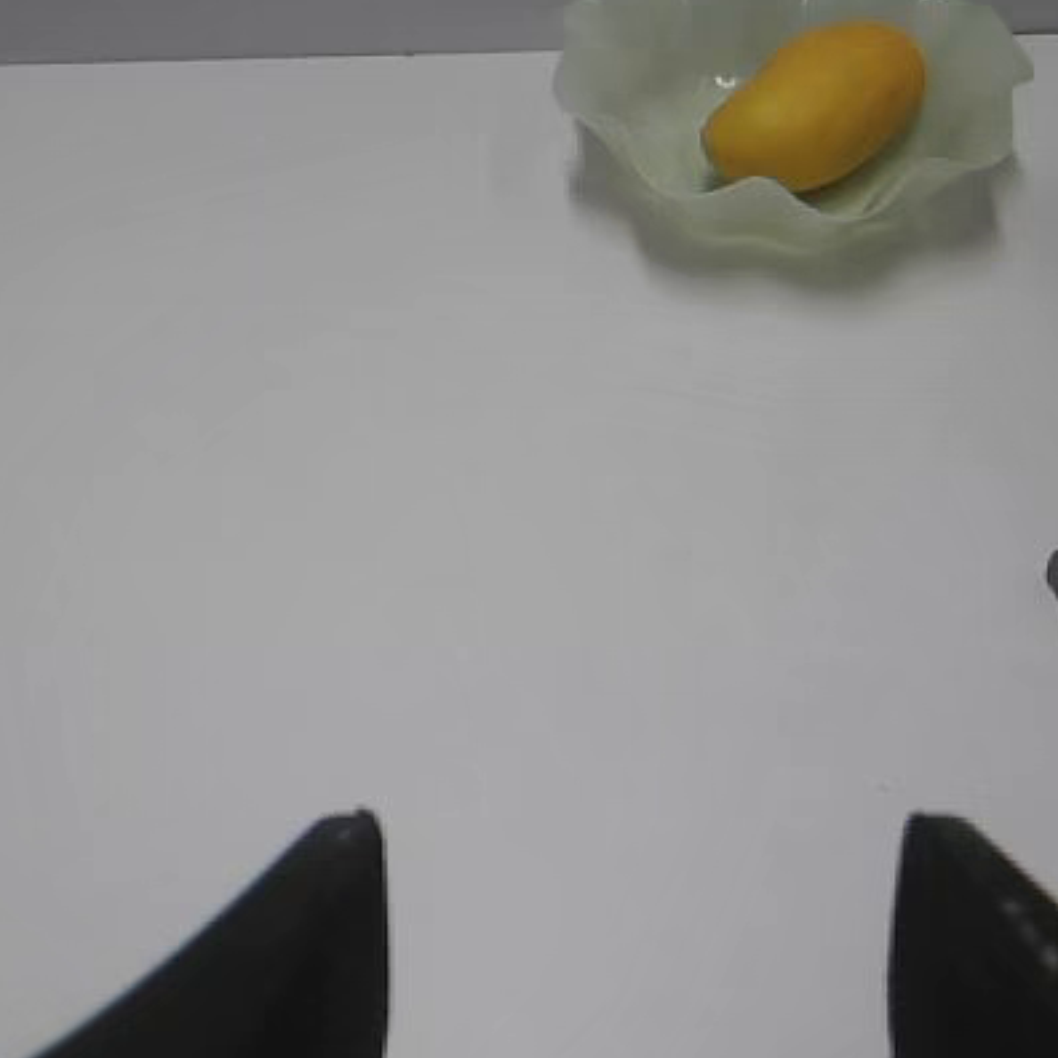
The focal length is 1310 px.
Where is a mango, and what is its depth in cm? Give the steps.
Position in the image: (840, 89)
Endpoints: (777, 52), (858, 165)
Size in the image = sqrt((858 - 777)^2 + (165 - 52)^2) = 139 px
Physical size ≈ 6.1 cm
Distance from the camera = focal length * physical size / size in the image = 1310 * 6.1 / 139 = 57.5 cm
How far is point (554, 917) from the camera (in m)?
0.369
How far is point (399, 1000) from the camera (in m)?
0.353
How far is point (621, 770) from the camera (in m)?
0.400
